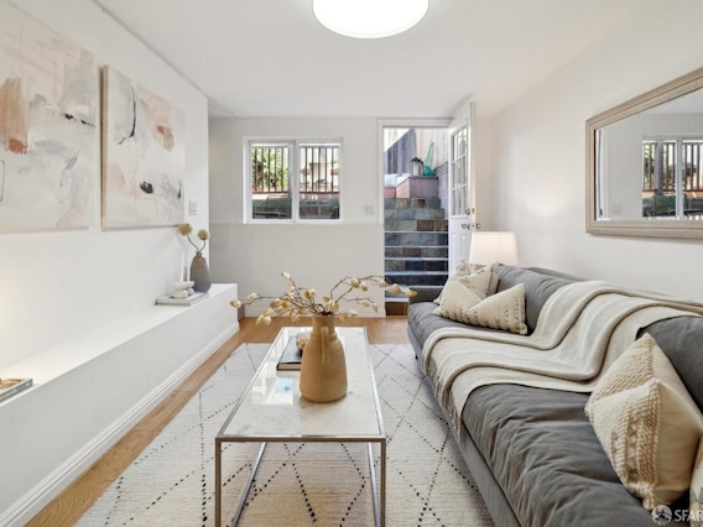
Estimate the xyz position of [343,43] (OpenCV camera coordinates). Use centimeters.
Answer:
(-6, -155, 294)

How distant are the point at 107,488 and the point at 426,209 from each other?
18.4 ft

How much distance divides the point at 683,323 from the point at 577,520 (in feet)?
3.08

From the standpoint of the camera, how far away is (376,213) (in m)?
5.08

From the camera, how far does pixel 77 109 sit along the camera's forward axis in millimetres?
2164

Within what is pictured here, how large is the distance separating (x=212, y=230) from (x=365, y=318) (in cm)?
218

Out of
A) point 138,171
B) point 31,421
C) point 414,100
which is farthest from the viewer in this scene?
point 414,100

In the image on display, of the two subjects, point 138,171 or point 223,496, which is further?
point 138,171

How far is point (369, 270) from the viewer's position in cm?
507

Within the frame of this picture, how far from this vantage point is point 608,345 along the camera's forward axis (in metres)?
1.78

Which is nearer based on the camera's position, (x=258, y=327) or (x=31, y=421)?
(x=31, y=421)

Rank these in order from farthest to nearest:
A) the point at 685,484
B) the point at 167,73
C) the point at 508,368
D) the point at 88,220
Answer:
the point at 167,73 → the point at 88,220 → the point at 508,368 → the point at 685,484

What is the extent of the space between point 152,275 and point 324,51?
2.09 metres

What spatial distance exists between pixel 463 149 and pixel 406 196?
2.92m

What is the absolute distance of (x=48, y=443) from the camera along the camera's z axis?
1601 mm

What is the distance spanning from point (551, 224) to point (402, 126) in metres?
2.28

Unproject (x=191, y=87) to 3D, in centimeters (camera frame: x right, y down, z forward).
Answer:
(-145, -160, 373)

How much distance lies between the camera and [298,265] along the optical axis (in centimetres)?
510

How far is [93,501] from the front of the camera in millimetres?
1608

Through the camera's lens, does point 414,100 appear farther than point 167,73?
Yes

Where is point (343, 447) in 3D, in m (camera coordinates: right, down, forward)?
(-0.04, 0.90, 2.04)

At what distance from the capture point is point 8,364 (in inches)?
69.6

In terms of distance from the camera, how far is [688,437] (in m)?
1.06
